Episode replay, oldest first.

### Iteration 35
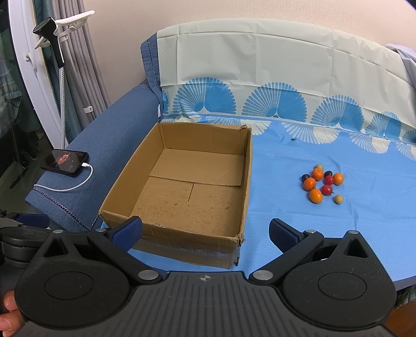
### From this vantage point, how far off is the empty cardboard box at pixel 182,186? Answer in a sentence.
The z-distance from the camera to the empty cardboard box at pixel 182,186 is 524 millimeters.

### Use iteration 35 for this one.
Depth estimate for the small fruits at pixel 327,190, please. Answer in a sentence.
The distance between the lens and the small fruits at pixel 327,190 is 474 millimeters.

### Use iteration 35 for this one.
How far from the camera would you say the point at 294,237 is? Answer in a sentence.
The point at 294,237 sits 92 millimeters from the camera.


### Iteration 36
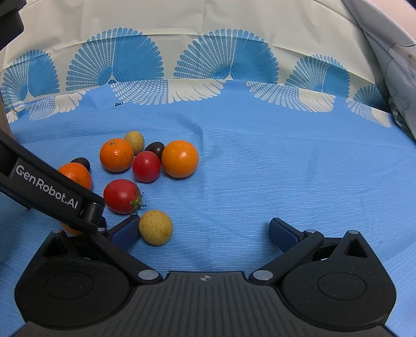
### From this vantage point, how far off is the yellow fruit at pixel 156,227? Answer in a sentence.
Along the camera's viewing axis, the yellow fruit at pixel 156,227 is 127 millimeters out.

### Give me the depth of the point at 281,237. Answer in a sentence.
The estimated depth of the point at 281,237 from the camera is 109 millimeters.

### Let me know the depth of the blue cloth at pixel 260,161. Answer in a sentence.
Along the camera's viewing axis, the blue cloth at pixel 260,161 is 217 millimeters out.

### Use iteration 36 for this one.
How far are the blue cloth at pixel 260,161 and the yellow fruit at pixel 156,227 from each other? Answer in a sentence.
The distance of the blue cloth at pixel 260,161 from the yellow fruit at pixel 156,227 is about 141 millimeters.


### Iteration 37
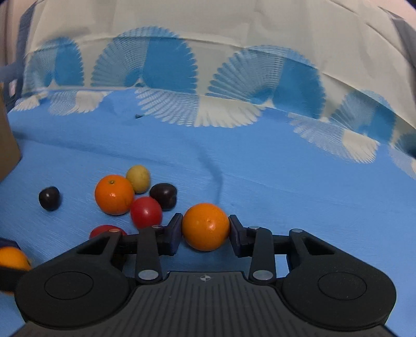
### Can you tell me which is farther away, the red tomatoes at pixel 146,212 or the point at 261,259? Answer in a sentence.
For the red tomatoes at pixel 146,212 versus the point at 261,259, the deeper object is the red tomatoes at pixel 146,212.

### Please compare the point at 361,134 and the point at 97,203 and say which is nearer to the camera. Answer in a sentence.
The nearer to the camera, of the point at 361,134 and the point at 97,203, is the point at 97,203.

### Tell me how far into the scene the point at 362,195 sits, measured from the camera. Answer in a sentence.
The distance from the camera to the point at 362,195 is 214 millimeters.


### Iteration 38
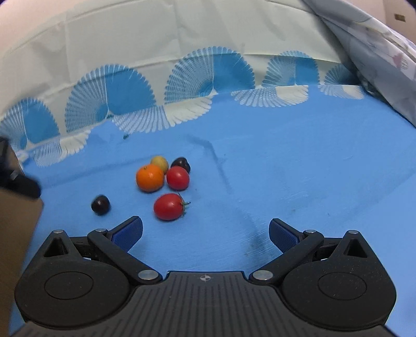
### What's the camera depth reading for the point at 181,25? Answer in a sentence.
The range from the camera to the point at 181,25 is 421 millimeters.

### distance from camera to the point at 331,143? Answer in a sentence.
The scene depth at the point at 331,143 is 290 millimeters.

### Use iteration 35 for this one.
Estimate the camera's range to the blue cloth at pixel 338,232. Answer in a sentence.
From where the picture was taken, the blue cloth at pixel 338,232 is about 392 millimeters away.

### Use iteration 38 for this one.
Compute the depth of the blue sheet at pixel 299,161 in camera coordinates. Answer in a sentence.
The blue sheet at pixel 299,161 lies at roughly 262 millimeters from the camera.

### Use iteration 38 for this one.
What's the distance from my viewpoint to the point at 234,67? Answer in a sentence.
Relative to the camera, the point at 234,67 sits at a depth of 495 millimeters.

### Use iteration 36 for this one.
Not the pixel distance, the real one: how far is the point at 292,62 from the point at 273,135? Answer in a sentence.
The direct distance between the point at 292,62 and the point at 273,135 works out to 323 millimeters.

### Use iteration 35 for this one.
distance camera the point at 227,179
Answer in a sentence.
The point at 227,179 sits 527 millimeters from the camera.

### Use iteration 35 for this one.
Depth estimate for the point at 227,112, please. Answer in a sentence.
The camera sees the point at 227,112 at a depth of 781 millimeters.

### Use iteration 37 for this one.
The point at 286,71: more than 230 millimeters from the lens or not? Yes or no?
Yes

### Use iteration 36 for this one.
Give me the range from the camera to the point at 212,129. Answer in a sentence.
The point at 212,129 lies at roughly 263 millimeters from the camera.

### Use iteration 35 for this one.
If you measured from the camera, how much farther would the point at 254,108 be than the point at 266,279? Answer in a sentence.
Depth-wise, the point at 254,108 exceeds the point at 266,279 by 696 millimeters.

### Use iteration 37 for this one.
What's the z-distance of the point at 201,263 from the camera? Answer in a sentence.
The estimated depth of the point at 201,263 from the camera is 141 millimeters.

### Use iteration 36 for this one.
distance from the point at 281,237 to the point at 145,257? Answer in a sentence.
The vector from the point at 281,237 to the point at 145,257 has a length of 93 millimeters.

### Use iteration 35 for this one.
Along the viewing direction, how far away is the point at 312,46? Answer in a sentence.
The camera is separated from the point at 312,46 by 553 millimeters.

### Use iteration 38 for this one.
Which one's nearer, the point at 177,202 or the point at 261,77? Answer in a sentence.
Between the point at 261,77 and the point at 177,202, the nearer to the camera turns out to be the point at 177,202.

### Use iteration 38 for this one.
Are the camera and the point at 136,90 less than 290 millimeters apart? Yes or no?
No

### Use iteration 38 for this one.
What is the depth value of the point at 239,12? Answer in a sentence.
The point at 239,12 has a depth from the camera of 432 millimeters.

